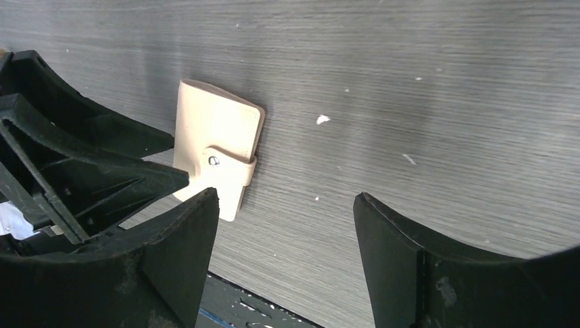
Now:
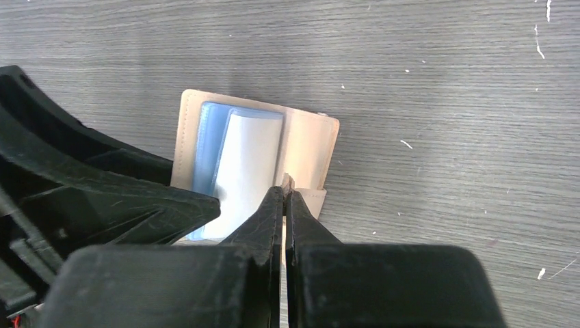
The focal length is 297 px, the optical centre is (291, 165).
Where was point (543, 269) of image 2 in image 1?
hidden
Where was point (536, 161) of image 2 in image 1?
[558, 200]
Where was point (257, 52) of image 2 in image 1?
[262, 46]
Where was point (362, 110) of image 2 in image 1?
[365, 118]
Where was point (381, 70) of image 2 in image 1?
[388, 75]
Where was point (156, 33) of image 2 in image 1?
[171, 18]
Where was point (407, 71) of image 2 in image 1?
[418, 79]
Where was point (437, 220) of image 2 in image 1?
hidden
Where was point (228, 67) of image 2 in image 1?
[235, 59]
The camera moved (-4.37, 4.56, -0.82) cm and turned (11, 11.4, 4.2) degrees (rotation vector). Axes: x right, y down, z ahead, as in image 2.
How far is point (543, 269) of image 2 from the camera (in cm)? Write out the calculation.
In image 1: hidden, so can't triangulate
Estimated depth: about 19.8 cm
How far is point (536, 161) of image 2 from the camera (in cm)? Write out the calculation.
In image 1: (558, 200)
Lens distortion: small
Corrected for the turn = (558, 200) rotated by (-11, -11.4, -4.2) degrees = (476, 235)
Shift in y = 235 - 161 = 74 px
Pixels from centre = 235 - 165 = 70 px
Depth = (focal length * move down - pixels from centre * move ahead) / shift = (297 * 4.56 - 70 * (-0.82)) / 74 = (1354.32 - (-57.4)) / 74 = 1411.72 / 74 = 19.1 cm
